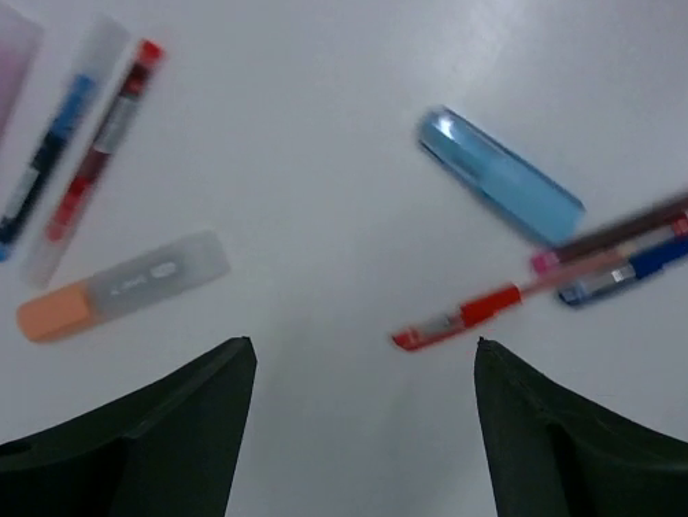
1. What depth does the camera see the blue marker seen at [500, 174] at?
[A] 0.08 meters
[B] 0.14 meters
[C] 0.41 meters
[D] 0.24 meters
D
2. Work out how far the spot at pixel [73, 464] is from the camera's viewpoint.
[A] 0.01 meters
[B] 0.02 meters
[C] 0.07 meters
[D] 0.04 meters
C
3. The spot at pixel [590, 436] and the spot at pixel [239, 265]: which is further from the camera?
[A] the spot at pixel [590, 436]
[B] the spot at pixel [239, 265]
B
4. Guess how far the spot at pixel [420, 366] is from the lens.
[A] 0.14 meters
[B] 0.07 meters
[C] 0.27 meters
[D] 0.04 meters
C
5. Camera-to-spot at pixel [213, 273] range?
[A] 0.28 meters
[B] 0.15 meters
A
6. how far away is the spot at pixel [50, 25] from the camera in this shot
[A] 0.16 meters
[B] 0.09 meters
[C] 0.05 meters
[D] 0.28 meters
D
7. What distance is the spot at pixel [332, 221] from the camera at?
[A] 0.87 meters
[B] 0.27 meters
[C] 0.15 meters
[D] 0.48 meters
B
